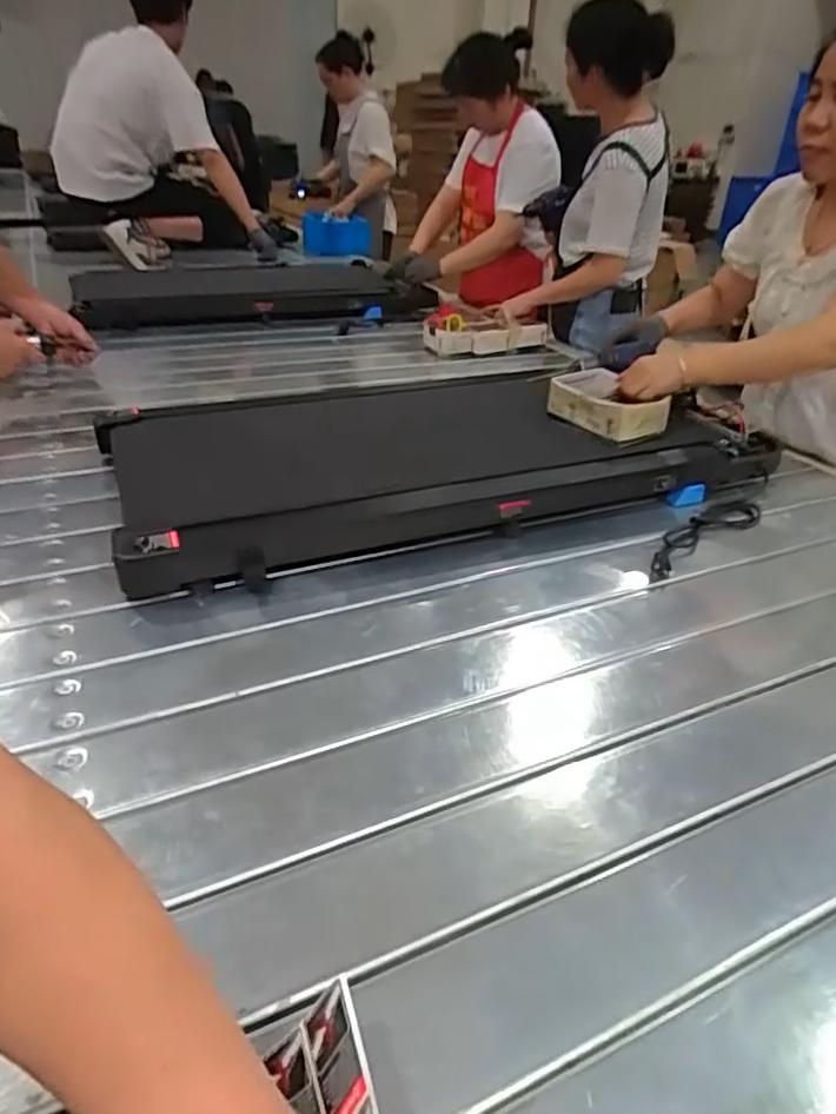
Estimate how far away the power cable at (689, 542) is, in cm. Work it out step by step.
Opposite edges: (648, 576), (760, 507)
Real span ≈ 19.4 cm
Span in the image = √((760 - 648)² + (576 - 507)²) = 132 px
Focal length ≈ 700 px
Distance from the camera = focal length · real span / span in the image = 700 · 19.4 / 132 = 102.9 cm
